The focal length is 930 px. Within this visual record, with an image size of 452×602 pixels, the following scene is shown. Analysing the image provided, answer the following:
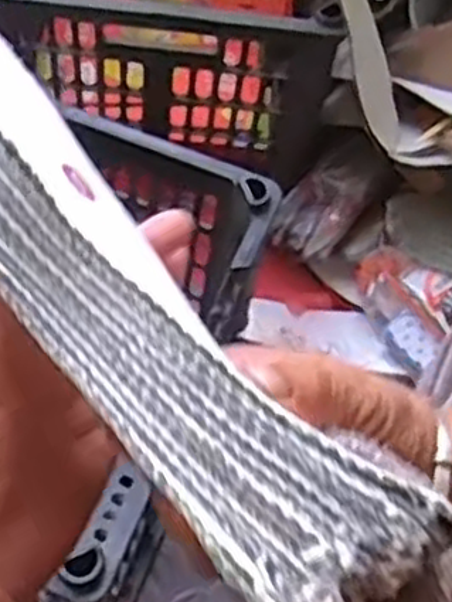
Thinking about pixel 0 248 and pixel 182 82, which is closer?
pixel 0 248

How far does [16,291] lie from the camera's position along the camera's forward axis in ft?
0.85

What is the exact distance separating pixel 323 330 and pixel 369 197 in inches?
5.74

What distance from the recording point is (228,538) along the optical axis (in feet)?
0.79

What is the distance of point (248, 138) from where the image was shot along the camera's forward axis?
1013 mm

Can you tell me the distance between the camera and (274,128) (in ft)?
3.34

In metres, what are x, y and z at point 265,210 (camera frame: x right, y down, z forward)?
(0.030, -0.070, 0.712)

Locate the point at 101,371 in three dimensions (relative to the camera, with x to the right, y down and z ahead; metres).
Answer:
(-0.034, 0.019, 0.254)

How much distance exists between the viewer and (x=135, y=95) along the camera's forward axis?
0.96 metres

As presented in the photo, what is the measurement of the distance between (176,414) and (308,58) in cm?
70.2

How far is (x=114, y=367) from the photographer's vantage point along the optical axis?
0.25 metres

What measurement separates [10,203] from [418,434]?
169 millimetres

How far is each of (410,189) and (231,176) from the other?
283mm

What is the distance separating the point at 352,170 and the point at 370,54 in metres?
0.15

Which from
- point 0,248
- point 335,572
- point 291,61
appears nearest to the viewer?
point 335,572

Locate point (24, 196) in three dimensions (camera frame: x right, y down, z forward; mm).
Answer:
(-56, -29, 254)

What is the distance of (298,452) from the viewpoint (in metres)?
0.24

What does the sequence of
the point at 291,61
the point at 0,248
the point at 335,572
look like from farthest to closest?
1. the point at 291,61
2. the point at 0,248
3. the point at 335,572

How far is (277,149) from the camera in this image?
102.8cm

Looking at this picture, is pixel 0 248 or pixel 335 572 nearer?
pixel 335 572

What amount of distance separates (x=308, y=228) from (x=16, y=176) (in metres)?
0.74

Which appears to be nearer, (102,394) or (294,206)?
(102,394)

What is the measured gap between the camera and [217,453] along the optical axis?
243mm
